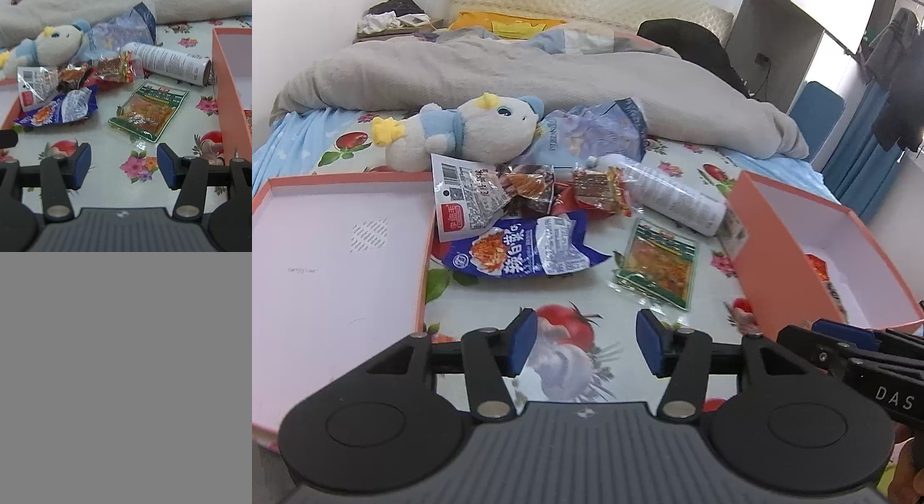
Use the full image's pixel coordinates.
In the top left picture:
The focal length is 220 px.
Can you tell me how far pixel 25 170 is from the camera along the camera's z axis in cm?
8.7

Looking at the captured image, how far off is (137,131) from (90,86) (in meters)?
0.144

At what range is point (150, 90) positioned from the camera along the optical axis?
1.452 ft

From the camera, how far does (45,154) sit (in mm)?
362

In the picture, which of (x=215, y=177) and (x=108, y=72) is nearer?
(x=215, y=177)

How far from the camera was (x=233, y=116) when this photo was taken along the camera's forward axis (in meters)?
0.248

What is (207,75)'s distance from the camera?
0.408 meters

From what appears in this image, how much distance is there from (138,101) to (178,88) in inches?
3.57

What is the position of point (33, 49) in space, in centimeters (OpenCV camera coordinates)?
(-23.3, -18.6, 49.2)

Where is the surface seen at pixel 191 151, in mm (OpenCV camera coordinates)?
(101, 40, 328)

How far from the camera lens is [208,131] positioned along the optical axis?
34.6cm

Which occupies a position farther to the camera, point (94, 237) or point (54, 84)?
point (54, 84)

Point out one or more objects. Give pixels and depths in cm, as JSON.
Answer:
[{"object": "green packet", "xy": [148, 112], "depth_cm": 40.1}]

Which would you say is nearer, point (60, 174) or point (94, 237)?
point (94, 237)

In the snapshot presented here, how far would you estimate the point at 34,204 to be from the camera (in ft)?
0.984

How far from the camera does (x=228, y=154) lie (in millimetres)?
275

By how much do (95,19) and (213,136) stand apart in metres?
0.520

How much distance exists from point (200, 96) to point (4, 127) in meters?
0.390
